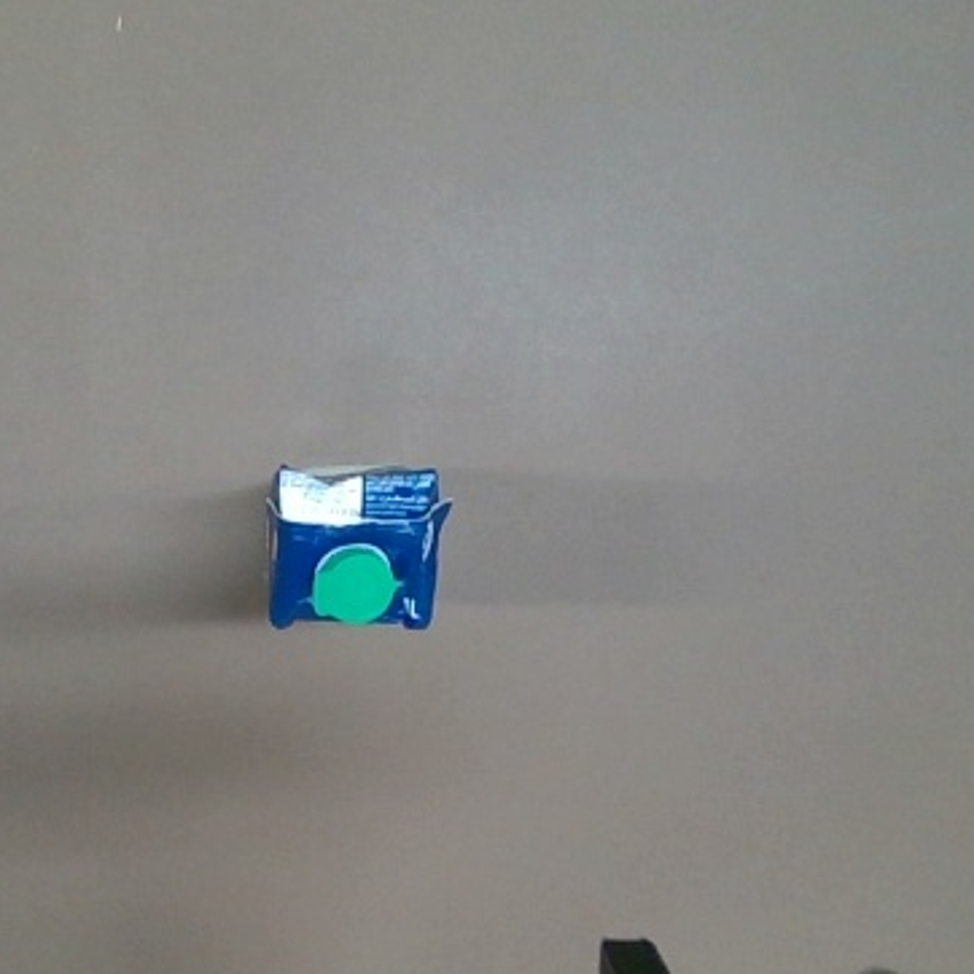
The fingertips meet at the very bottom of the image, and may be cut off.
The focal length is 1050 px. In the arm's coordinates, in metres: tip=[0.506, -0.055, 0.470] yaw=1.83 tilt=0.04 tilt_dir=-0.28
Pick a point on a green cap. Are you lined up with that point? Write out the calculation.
Green cap: pixel (351, 577)
Where the gripper would land: (340, 628)
Gap right in the picture ≈ 0.005 m
Gap up in the picture ≈ 0.022 m
Picture right, in the arm's axes = (cos(yaw), sin(yaw)) = (cos(1.83), sin(1.83)) = (-0.256, 0.967)
Picture up, in the arm's axes = (-sin(yaw), cos(yaw)) = (-0.967, -0.256)
Move = gap right * picture right + gap up * picture up = 0.005 * (-0.256, 0.967) + 0.022 * (-0.967, -0.256) = (-0.023, -0.001) m
New position = tip + move = (0.506, -0.055) + (-0.023, -0.001) = (0.483, -0.056) m
Distance to move = sqrt((-0.023)^2 + (-0.001)^2) = 0.023 m
Lined up (within 0.02 m)? 0.023 >= 0.02, so no
